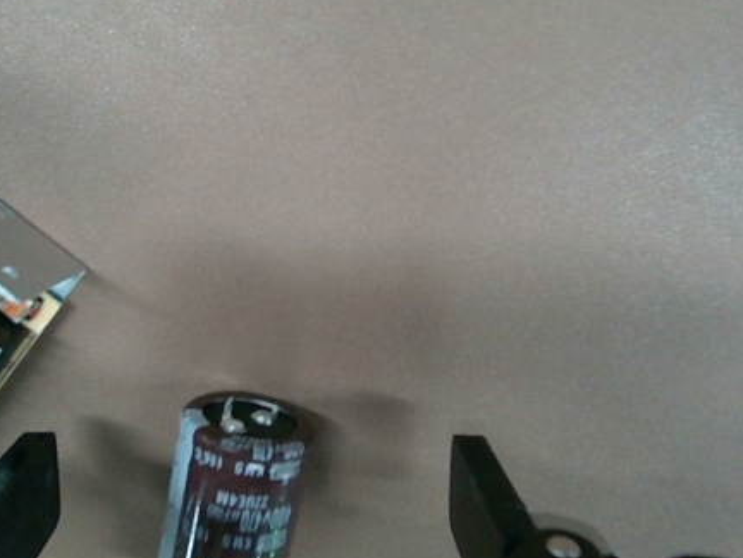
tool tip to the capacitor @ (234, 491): 0.027 m
